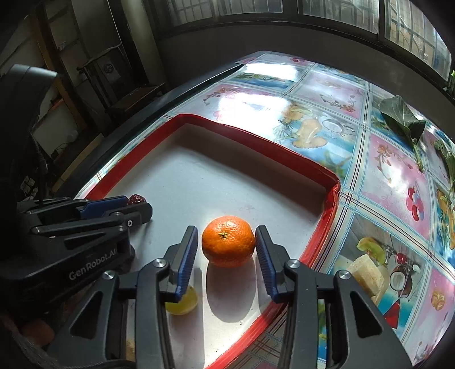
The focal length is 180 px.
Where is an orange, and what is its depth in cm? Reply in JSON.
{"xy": [228, 237], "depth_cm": 10.4}
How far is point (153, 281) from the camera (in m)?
0.06
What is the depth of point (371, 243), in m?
0.11
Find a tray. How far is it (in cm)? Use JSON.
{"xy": [198, 169], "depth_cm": 18.1}
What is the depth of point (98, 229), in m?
0.08
